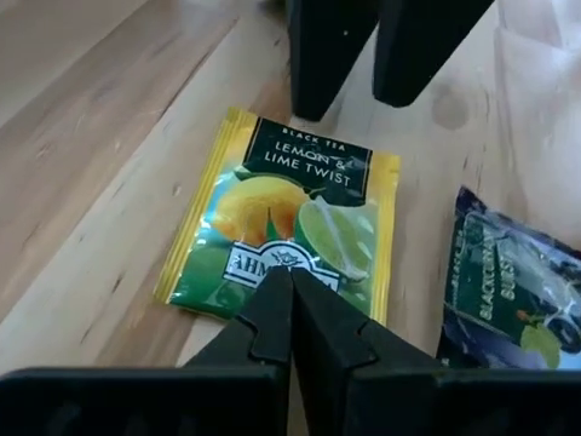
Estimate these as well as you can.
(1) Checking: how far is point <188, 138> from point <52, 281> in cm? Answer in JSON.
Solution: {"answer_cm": 5.0}
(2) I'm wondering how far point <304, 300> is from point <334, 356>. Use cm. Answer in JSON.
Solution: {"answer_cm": 2.1}
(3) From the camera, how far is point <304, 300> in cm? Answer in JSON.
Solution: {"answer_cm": 8.4}
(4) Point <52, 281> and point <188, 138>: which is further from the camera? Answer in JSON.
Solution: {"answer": "point <188, 138>"}
